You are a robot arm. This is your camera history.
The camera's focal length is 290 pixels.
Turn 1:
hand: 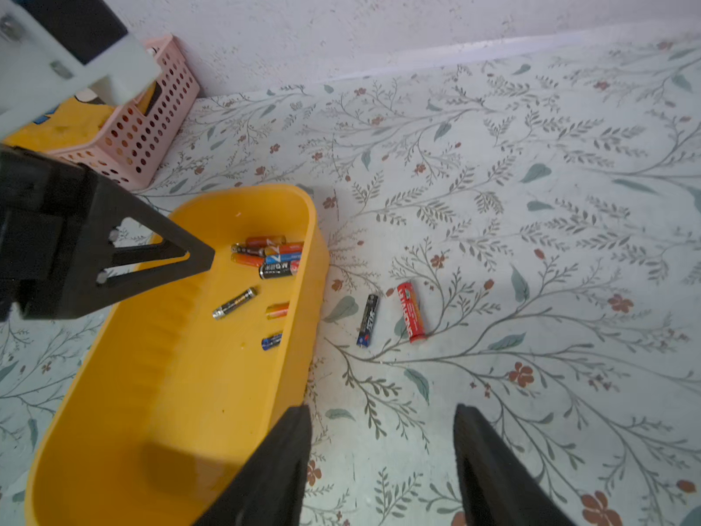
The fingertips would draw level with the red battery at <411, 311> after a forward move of 0.134 meters.
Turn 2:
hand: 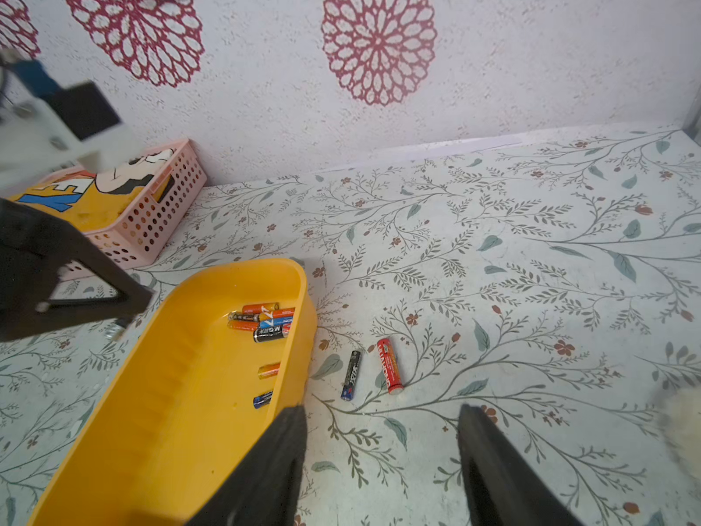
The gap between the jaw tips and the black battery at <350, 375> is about 0.190 meters.
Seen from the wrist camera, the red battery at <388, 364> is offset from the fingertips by 0.006 meters to the right.
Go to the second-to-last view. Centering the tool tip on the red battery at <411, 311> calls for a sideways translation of 0.023 meters to the right.
